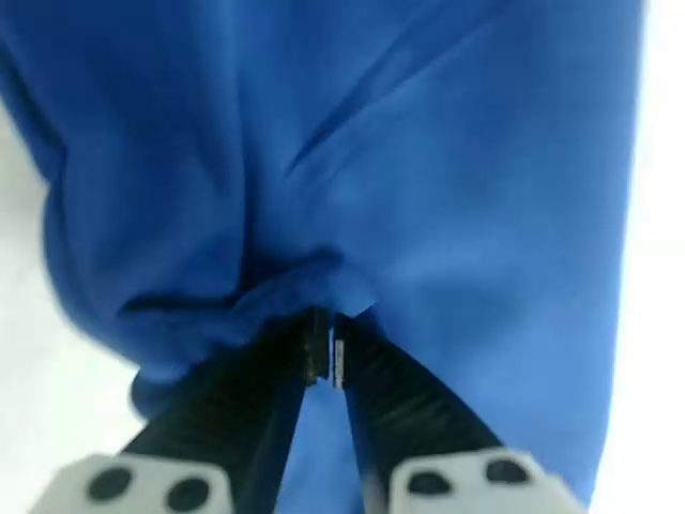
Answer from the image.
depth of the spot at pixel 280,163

11.8 centimeters

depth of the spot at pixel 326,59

10.9 centimeters

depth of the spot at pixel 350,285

12.7 centimeters

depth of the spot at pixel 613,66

10.8 centimeters

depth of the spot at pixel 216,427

8.7 centimeters

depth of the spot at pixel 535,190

11.9 centimeters

